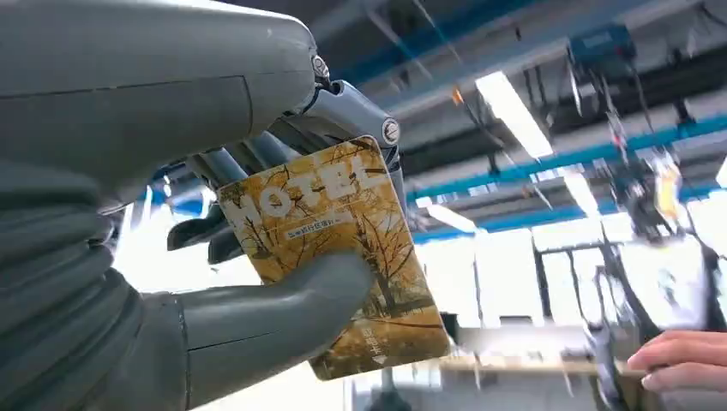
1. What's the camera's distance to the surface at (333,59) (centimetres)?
268.4
